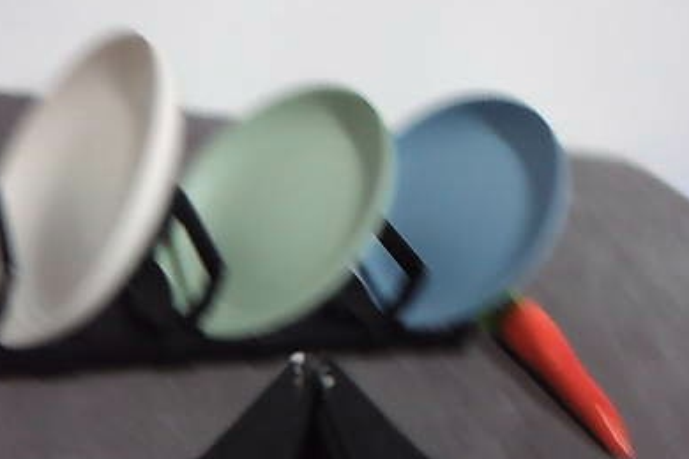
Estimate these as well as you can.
The green plate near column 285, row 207 within 20 cm of the fingers' ends?
no
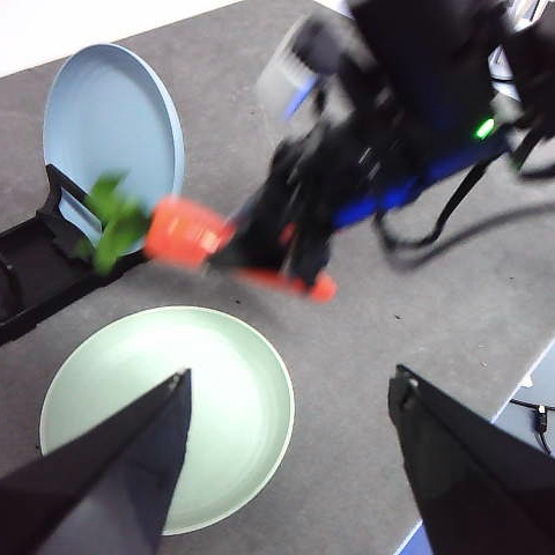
The plate near column 227, row 399 within 21 cm of the fingers' ends?
no
